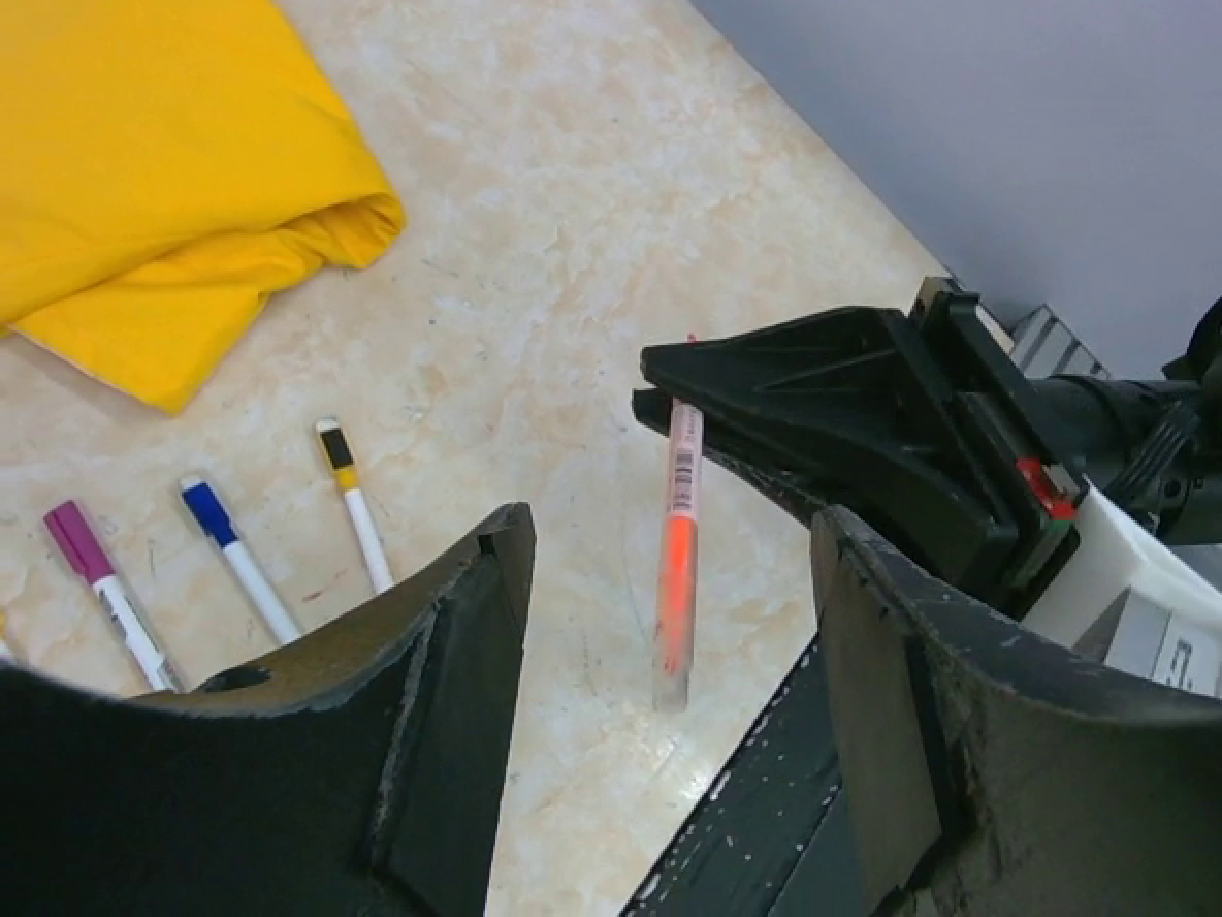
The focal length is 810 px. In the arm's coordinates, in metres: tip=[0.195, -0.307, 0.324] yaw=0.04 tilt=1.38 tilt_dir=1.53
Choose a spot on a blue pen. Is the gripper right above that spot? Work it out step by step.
Blue pen: at (213, 519)
Going straight down, the gripper lands at: (442, 727)
Gap right in the picture ≈ -0.124 m
Gap up in the picture ≈ 0.085 m
Picture right, in the arm's axes = (cos(yaw), sin(yaw)) = (cos(0.04), sin(0.04)) = (0.999, 0.040)
Picture up, in the arm's axes = (-sin(yaw), cos(yaw)) = (-0.040, 0.999)
Move = gap right × picture right + gap up × picture up = -0.124 × (0.999, 0.040) + 0.085 × (-0.040, 0.999) = (-0.127, 0.080) m
Goal = tip + move = (0.195, -0.307) + (-0.127, 0.080) = (0.068, -0.227) m
Distance to move = √((-0.127)² + 0.080²) = 0.150 m
Lined up (within 0.02 m)? 0.150 ≥ 0.02, so no
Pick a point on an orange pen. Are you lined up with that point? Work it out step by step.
Orange pen: at (676, 591)
Going straight down, the gripper lands at: (442, 727)
Gap right in the picture ≈ 0.020 m
Gap up in the picture ≈ 0.003 m
Picture right, in the arm's axes = (cos(yaw), sin(yaw)) = (cos(0.04), sin(0.04)) = (0.999, 0.040)
Picture up, in the arm's axes = (-sin(yaw), cos(yaw)) = (-0.040, 0.999)
Move = gap right × picture right + gap up × picture up = 0.020 × (0.999, 0.040) + 0.003 × (-0.040, 0.999) = (0.020, 0.004) m
Goal = tip + move = (0.195, -0.307) + (0.020, 0.004) = (0.215, -0.303) m
Distance to move = √(0.020² + 0.004²) = 0.02040 m
Lined up (within 0.02 m)? 0.02040 ≥ 0.02, so no
